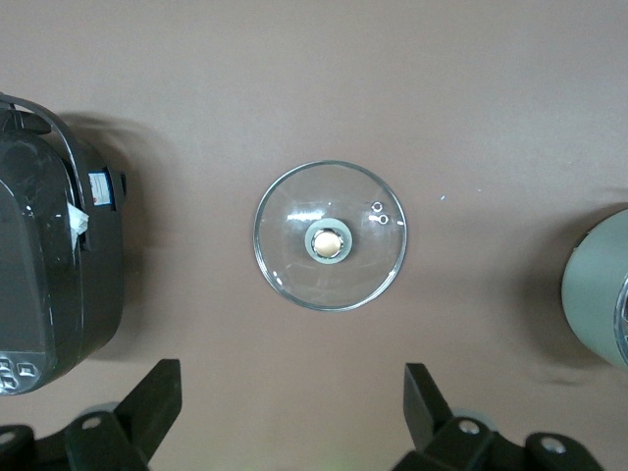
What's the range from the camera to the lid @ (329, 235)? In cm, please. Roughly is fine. 54
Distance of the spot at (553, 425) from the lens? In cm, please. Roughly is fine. 63
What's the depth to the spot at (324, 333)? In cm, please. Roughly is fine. 63
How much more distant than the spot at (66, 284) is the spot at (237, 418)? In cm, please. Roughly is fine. 20
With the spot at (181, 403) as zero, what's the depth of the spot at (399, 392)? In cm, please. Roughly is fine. 48
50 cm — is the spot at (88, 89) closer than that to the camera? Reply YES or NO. NO
